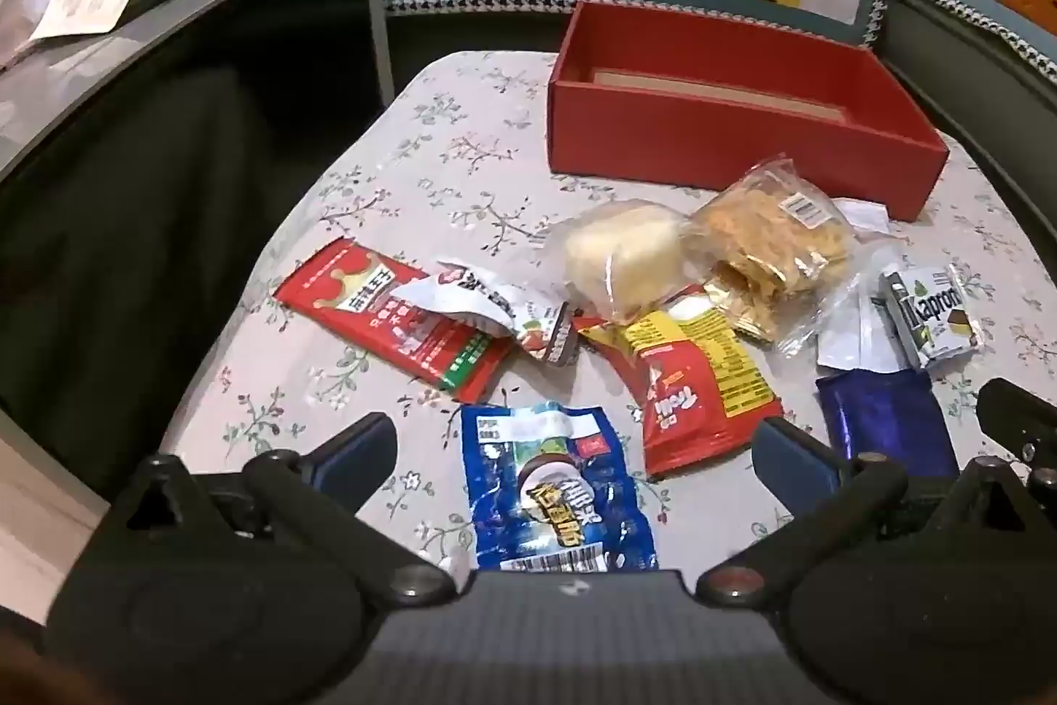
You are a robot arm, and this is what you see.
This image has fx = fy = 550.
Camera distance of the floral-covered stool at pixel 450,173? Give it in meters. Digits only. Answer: 0.361
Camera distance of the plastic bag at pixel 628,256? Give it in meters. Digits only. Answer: 0.251
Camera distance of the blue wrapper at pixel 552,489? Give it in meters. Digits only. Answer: 0.203
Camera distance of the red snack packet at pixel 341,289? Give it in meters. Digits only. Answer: 0.272
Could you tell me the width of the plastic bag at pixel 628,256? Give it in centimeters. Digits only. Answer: 7.2
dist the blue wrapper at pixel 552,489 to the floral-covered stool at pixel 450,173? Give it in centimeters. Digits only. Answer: 23.6
